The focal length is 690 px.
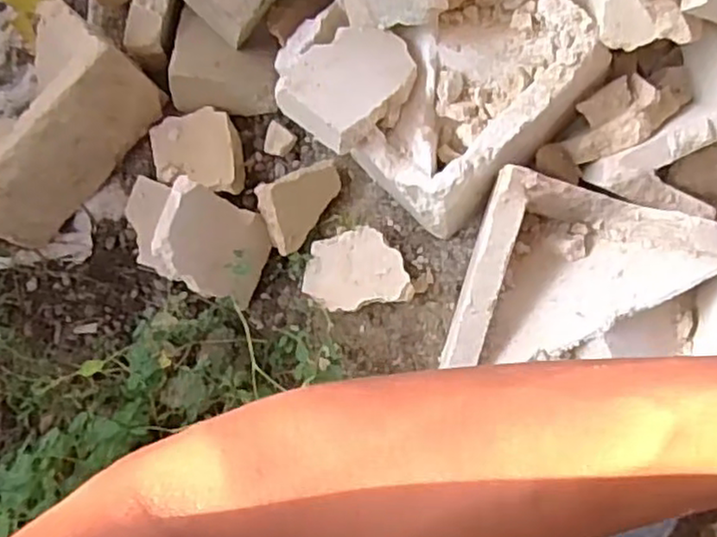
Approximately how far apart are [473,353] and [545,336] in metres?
0.054

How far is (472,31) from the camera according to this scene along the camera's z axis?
556 mm

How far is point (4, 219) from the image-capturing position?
2.094ft

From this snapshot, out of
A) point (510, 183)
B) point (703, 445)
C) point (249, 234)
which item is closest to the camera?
point (703, 445)

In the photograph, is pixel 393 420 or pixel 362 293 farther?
pixel 362 293

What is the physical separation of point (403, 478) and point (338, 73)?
0.400m

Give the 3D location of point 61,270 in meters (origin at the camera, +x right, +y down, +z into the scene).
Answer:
(-0.286, 0.002, 0.683)

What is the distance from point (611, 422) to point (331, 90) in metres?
0.394

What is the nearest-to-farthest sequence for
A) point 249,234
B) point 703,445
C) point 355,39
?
point 703,445
point 355,39
point 249,234

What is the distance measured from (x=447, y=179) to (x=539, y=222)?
0.082 m

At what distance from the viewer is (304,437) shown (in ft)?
0.656

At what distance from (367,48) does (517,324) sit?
0.242 metres

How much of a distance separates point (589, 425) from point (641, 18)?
40.6cm

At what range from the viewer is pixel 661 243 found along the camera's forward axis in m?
0.497

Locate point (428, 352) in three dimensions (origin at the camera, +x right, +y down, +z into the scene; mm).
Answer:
(60, 73, 593)

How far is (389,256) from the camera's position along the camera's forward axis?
0.586 m

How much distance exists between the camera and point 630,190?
0.528 meters

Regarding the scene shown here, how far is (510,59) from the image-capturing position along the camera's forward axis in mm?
537

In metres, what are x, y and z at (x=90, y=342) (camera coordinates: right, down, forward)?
(-0.249, 0.069, 0.655)

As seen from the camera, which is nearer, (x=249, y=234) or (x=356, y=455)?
(x=356, y=455)

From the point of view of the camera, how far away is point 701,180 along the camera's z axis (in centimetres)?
59.1

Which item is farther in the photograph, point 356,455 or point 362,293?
point 362,293

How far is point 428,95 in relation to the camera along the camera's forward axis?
545 millimetres
